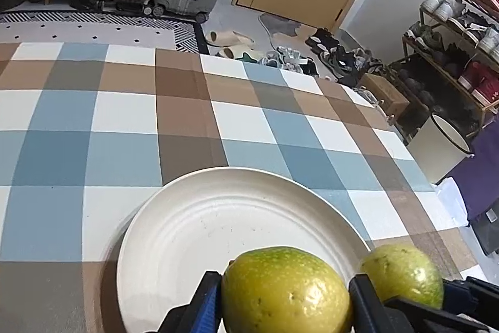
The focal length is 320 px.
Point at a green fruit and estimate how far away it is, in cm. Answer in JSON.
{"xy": [288, 319], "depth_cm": 9.4}
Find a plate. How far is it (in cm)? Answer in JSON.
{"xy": [151, 267], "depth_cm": 18.8}
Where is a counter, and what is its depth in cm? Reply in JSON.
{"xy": [38, 144], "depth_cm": 20.7}
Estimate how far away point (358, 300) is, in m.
0.104
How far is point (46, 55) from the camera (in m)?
0.270
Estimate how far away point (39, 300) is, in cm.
14.5
